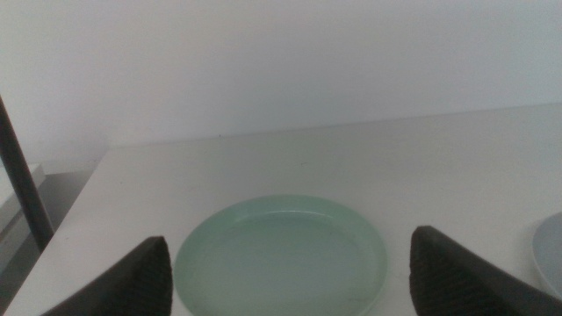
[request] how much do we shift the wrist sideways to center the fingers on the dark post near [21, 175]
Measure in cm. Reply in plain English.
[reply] The left-right offset of the dark post near [21, 175] with respect to the end effector is 26.8 cm left.
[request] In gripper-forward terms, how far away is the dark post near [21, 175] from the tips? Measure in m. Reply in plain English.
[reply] The forward distance from the fingertips along the approach axis to the dark post near [21, 175] is 0.275 m.
